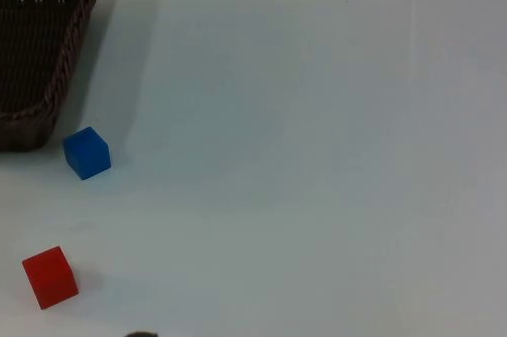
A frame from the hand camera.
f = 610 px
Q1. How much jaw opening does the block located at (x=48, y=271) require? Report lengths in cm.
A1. 3.0 centimetres

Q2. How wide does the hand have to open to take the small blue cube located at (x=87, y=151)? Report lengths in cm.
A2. 4.0 centimetres

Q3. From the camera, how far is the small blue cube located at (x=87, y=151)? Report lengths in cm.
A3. 51.7 centimetres

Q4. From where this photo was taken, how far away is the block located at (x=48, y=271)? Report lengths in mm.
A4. 440 millimetres

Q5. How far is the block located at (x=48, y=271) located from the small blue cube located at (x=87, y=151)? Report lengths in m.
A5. 0.122 metres

